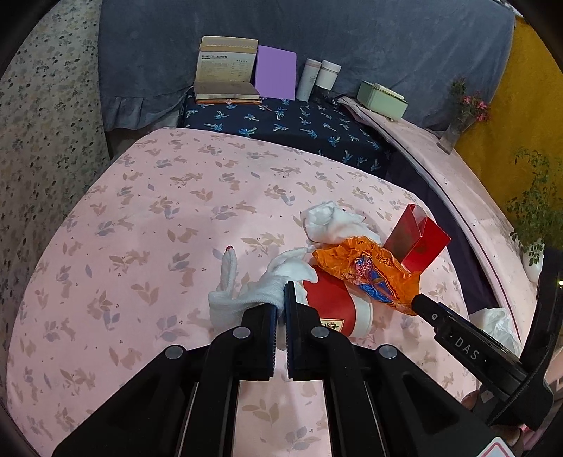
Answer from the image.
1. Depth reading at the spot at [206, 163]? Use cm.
33.4 cm
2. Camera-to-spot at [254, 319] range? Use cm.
9.0 cm
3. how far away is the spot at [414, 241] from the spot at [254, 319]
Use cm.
21.5 cm
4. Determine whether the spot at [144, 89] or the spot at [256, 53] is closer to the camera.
The spot at [144, 89]
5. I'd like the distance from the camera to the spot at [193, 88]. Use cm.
57.1 cm
